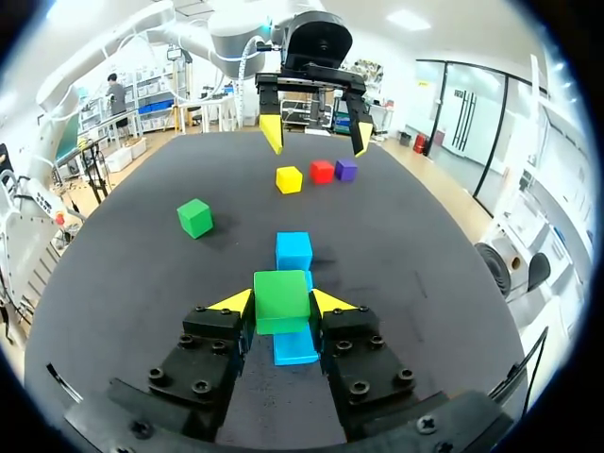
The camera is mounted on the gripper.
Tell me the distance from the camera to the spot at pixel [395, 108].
Around 3744 mm.

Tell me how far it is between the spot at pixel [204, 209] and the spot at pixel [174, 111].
Around 4438 mm.

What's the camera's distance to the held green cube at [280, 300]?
Around 94 mm.

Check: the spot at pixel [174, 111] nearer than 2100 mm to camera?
Nope.

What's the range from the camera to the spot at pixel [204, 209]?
Around 210 mm.

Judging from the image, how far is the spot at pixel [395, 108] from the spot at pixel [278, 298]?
Around 5223 mm.

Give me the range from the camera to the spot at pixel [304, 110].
Around 3284 mm.

